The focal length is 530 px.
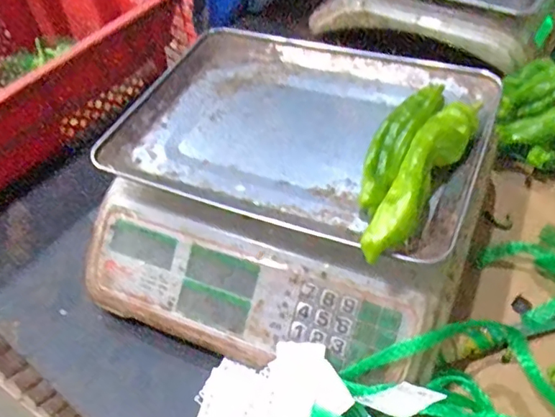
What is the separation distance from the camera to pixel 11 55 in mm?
947

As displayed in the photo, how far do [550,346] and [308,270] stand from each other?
0.225 meters

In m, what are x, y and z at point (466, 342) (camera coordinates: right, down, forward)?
(0.160, 0.113, 0.448)

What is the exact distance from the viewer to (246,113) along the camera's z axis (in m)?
0.526

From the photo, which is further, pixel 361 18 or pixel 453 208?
pixel 361 18

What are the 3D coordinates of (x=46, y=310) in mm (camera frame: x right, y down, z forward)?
(-239, 105, 547)

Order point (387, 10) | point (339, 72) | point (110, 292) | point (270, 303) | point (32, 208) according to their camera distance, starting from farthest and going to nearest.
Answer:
1. point (387, 10)
2. point (32, 208)
3. point (339, 72)
4. point (110, 292)
5. point (270, 303)

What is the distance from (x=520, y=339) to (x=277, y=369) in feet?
0.635

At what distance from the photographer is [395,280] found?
408 millimetres

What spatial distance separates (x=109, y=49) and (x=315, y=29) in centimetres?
29.5

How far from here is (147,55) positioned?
0.754 meters

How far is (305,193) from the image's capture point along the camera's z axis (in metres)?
0.454

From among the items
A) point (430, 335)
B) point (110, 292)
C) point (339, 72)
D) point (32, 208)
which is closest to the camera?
point (430, 335)

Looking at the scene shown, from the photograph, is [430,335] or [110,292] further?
[110,292]

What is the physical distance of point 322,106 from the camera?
0.528 m

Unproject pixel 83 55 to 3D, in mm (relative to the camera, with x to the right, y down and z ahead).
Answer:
(-238, -187, 649)

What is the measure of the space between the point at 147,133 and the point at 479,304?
355 mm

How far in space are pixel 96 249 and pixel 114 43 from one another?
1.017 ft

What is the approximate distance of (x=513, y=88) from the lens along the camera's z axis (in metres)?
0.598

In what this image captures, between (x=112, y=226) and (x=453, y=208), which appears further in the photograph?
(x=112, y=226)

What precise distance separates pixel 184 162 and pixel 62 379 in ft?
0.783

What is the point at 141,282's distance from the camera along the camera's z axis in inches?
19.20

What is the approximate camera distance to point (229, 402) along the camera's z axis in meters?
0.434
